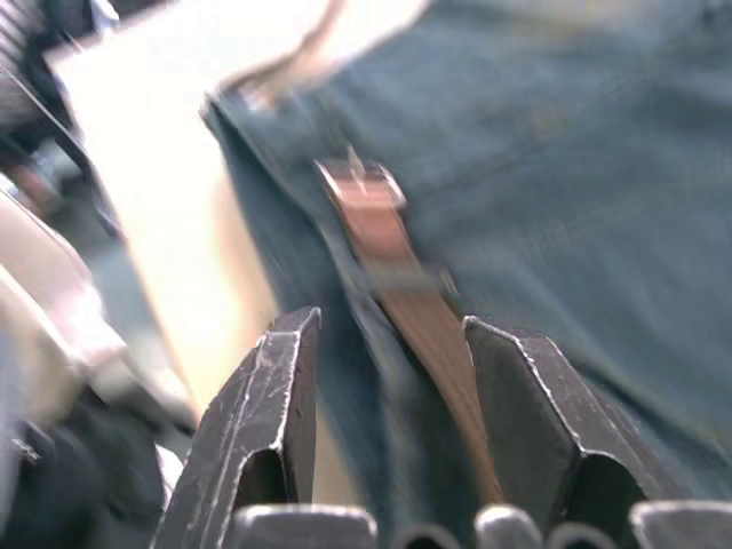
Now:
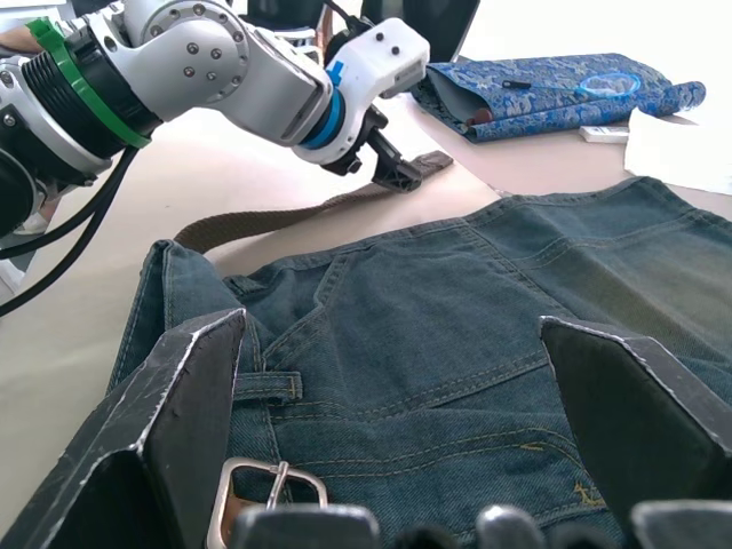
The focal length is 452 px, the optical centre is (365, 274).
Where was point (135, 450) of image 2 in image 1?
on the gripper
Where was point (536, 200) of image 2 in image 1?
out of view
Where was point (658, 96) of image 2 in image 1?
out of view
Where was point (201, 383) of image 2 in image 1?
on the gripper
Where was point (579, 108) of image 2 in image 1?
out of view
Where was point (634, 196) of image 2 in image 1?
out of view
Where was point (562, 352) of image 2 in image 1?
on the gripper
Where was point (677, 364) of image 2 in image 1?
on the gripper
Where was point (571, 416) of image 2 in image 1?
on the gripper
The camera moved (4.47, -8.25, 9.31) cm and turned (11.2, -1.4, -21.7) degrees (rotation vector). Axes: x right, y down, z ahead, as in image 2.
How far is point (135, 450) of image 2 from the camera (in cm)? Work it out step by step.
In image 1: it moves with the camera, so can't triangulate
Estimated depth ≈ 5.7 cm
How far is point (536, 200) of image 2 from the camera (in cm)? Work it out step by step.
In image 1: out of view, so can't triangulate
Estimated depth ≈ 42.8 cm
